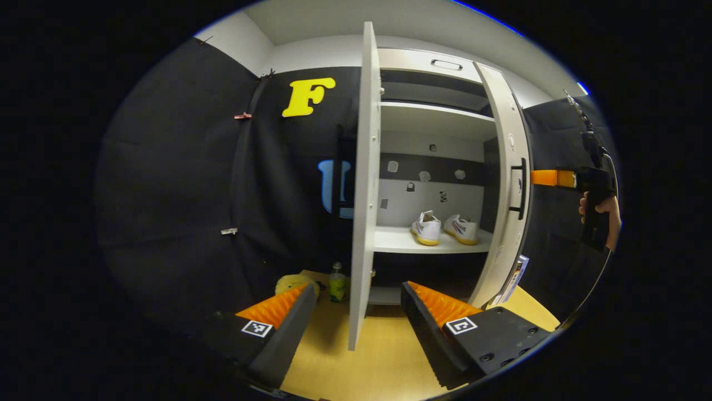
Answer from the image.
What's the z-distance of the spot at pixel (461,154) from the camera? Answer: 63.8 centimeters
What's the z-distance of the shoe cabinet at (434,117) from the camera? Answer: 47.6 centimeters
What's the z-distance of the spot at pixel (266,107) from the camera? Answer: 80.6 centimeters
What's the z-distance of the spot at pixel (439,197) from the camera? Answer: 66.9 centimeters
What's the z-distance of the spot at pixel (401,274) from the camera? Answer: 57.8 centimeters
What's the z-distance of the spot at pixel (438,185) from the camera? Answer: 66.4 centimeters
